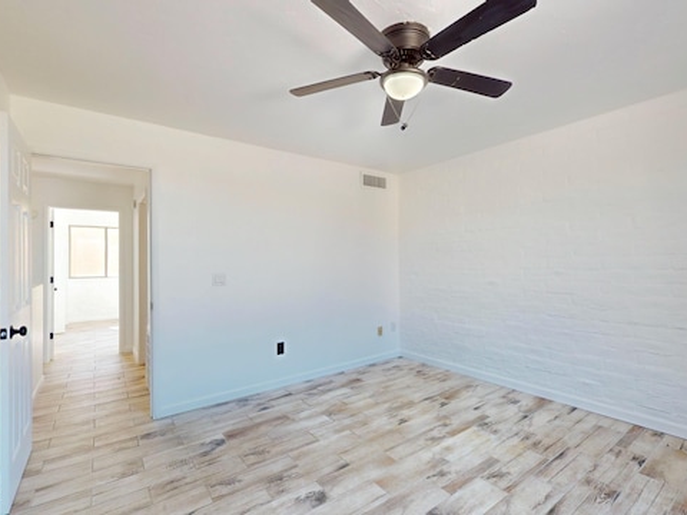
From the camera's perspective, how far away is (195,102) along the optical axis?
8.50ft

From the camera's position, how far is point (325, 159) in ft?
13.3

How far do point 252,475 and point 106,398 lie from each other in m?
2.11

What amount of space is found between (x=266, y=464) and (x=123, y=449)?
106cm

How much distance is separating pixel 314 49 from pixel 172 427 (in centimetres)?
292

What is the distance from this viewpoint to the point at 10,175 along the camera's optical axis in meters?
1.91

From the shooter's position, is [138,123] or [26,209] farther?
[138,123]

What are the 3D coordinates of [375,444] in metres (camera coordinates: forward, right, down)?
(2.54, 0.23, 1.34)

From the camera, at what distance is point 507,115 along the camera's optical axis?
9.31ft

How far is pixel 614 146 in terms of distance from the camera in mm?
2846

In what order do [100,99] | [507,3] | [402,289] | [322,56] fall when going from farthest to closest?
[402,289] → [100,99] → [322,56] → [507,3]

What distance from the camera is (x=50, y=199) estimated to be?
4.78 meters

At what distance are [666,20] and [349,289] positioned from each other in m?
3.38

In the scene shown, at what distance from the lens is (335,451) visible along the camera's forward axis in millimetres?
2453

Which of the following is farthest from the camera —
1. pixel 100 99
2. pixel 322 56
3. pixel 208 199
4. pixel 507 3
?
pixel 208 199

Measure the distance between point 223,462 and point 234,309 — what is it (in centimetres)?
142

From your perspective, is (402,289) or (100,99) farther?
(402,289)

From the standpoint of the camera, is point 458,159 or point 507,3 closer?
point 507,3

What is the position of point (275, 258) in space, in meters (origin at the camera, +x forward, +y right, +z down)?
(3.71, -0.71, 0.01)

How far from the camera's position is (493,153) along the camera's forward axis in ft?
12.0

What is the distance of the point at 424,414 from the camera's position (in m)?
3.01

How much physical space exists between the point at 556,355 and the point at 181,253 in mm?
3522

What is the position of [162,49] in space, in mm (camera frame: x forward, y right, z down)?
(1956, -994, -1145)
